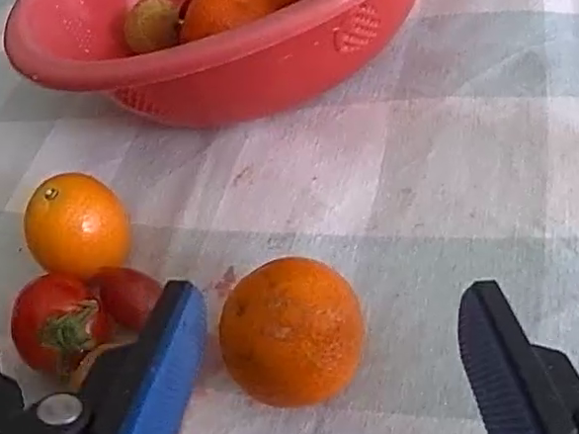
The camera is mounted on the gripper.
Measured from the camera, the orange at x=289, y=321 is 134mm away.
From the red tomato at x=58, y=321 to the orange at x=289, y=321 it is 72mm.
The orange at x=289, y=321 is roughly 35mm across.
